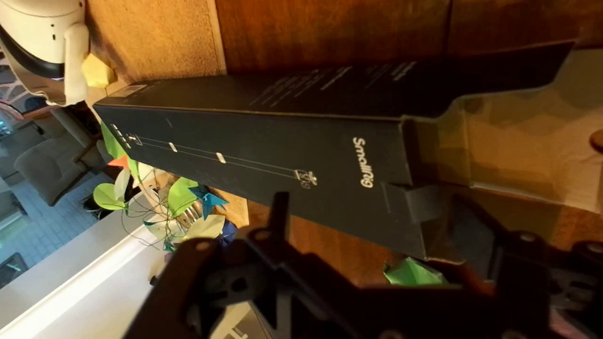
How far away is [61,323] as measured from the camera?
1.485 metres

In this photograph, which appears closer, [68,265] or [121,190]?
[121,190]

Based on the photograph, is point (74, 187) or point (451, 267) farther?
point (74, 187)

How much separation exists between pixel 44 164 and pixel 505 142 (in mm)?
4433

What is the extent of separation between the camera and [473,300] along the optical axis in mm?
91

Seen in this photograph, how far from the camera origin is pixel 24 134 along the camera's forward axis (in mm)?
4103

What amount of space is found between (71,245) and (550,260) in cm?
205.4

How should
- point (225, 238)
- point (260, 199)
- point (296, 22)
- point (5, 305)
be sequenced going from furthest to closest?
point (5, 305) > point (225, 238) > point (260, 199) > point (296, 22)

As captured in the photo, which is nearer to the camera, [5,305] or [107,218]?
[5,305]

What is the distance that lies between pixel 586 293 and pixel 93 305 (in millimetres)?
1894

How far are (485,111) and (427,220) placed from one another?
0.066m

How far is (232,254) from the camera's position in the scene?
0.115m

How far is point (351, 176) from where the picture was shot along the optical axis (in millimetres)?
182

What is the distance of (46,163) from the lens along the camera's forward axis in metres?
3.609

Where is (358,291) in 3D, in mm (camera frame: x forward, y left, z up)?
(85, -13, -30)

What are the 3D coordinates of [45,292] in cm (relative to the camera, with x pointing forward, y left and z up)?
(147.1, 110.0, -51.7)

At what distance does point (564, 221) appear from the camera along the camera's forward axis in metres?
0.195

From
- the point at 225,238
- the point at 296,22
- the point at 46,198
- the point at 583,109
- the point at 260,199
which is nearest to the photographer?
the point at 583,109

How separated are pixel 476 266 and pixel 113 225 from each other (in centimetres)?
195.7

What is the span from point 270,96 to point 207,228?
38.9 centimetres

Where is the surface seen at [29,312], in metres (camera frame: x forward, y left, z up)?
(1.386, 1.101, -0.568)

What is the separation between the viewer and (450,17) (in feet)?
0.562

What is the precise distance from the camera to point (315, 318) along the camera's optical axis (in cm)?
8.3
